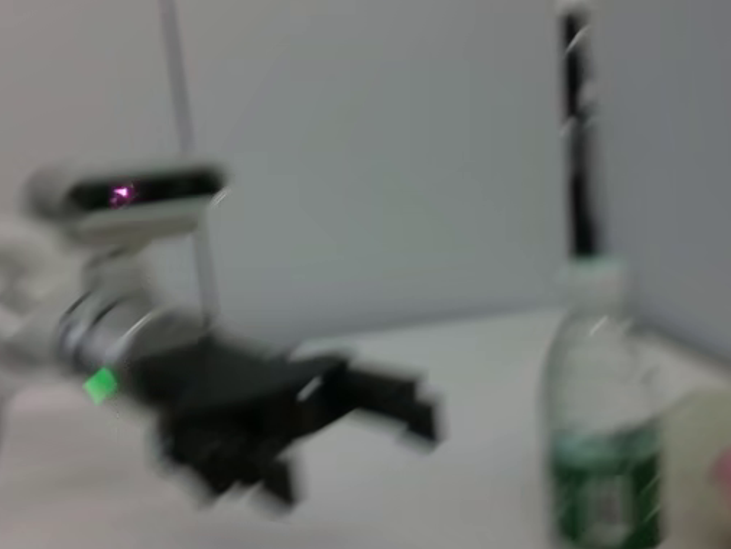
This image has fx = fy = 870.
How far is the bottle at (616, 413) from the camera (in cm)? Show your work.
True span ~ 5.3 cm
Edges: (548, 414), (656, 413)
Span in pixels = sqrt((656 - 548)**2 + (414 - 413)**2) = 108 px
Distance from the camera = focal length * true span / span in pixels = 870 * 5.3 / 108 = 42.7 cm
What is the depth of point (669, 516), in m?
0.540
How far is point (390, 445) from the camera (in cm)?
66.2
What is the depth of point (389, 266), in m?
0.943
